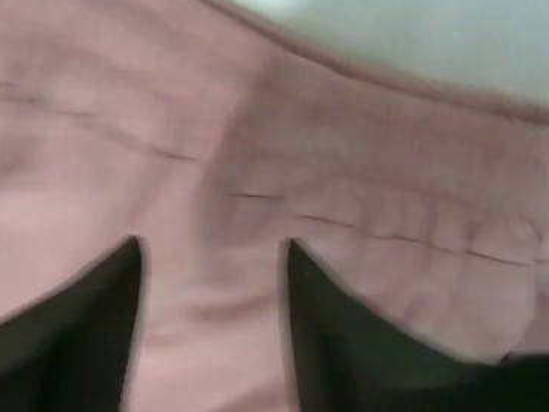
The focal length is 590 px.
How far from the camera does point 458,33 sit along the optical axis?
186mm

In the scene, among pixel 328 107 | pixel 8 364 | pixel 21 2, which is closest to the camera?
pixel 8 364

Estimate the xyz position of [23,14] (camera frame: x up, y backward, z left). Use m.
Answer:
(0.052, -0.153, 0.068)

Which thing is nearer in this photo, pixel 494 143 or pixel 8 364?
pixel 8 364

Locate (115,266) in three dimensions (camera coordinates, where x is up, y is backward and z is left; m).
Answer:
(-0.012, -0.119, 0.033)

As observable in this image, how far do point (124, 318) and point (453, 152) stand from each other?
0.125m

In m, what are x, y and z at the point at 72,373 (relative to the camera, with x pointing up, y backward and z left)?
(-0.023, -0.081, 0.028)

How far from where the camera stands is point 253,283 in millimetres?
200

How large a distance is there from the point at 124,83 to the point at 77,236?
52 millimetres

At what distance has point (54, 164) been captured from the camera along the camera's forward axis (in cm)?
17.3

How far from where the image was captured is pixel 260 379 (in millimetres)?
215

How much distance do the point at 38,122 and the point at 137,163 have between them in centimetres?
3.1

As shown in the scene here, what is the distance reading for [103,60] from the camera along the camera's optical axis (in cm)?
16.2

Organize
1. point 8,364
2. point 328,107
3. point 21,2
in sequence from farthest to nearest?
point 328,107 > point 21,2 > point 8,364

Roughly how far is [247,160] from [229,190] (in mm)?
11

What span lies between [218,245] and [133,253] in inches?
2.32

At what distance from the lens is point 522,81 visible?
19.4 cm

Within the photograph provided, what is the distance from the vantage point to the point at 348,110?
7.40 inches

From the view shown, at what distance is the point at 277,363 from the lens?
0.214m

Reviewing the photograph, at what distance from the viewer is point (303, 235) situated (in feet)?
0.653

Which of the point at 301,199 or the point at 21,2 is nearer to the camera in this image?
the point at 21,2

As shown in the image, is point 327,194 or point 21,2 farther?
point 327,194

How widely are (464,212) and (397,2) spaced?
2.85 inches
